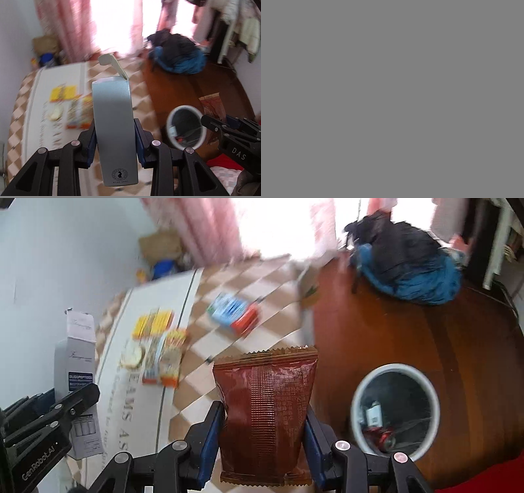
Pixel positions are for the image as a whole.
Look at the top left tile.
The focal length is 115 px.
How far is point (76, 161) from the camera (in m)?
0.062
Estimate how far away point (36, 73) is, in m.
0.457
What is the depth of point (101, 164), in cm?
8.6
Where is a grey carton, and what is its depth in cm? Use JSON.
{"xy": [114, 125], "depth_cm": 9.2}
